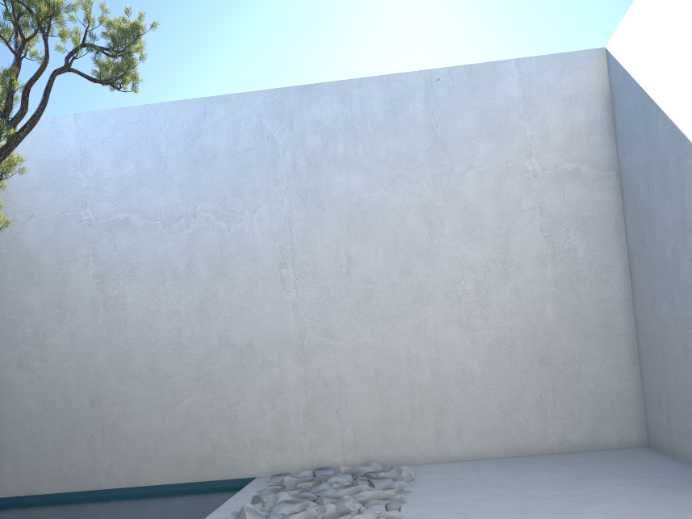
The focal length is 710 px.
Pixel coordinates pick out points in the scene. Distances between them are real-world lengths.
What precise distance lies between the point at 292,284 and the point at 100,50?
246 centimetres

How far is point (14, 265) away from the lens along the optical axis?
531cm

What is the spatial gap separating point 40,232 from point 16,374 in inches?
41.8

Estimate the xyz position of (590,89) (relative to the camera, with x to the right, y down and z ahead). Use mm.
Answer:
(1695, -1166, 5042)

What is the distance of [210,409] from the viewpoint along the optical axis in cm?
503

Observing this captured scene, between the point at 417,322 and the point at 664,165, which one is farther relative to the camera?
the point at 417,322

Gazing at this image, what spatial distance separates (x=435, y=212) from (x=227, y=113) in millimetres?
1667

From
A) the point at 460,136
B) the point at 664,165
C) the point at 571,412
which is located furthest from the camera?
the point at 460,136

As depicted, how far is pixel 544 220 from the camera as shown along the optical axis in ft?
16.3

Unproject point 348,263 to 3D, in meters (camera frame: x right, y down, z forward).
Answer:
(0.02, 0.03, 5.06)

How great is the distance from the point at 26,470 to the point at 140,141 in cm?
253

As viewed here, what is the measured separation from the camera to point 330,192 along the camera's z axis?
5141 mm

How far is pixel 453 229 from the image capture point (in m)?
5.02

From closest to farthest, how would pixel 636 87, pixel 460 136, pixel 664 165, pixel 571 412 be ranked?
pixel 664 165 → pixel 636 87 → pixel 571 412 → pixel 460 136

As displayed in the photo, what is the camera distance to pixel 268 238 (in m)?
5.14

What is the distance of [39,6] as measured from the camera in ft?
9.07

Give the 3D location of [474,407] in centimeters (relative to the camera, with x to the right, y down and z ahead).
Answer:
(89, 102, 485)

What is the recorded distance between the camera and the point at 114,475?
504 cm

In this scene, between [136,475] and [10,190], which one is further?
[10,190]

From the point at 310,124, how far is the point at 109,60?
7.45ft

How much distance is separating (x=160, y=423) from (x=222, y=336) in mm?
762

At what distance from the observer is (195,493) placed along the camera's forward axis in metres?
4.78

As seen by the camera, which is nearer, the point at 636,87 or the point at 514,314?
the point at 636,87
